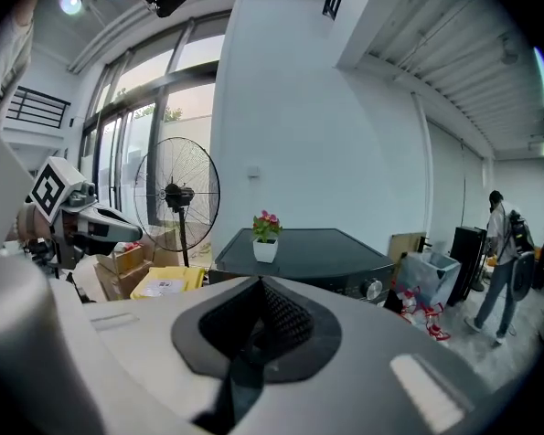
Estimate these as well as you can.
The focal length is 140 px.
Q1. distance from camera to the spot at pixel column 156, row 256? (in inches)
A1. Somewhere near 37.5 inches.

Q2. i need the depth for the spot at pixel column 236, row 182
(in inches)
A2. I'd say 41.1 inches.

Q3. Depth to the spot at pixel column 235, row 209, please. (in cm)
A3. I'd estimate 107.9 centimeters.

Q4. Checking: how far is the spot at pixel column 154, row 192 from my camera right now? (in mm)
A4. 1275 millimeters from the camera.

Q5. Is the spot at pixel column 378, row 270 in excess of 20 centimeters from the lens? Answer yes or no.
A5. yes

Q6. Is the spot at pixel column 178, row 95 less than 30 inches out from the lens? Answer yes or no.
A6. no

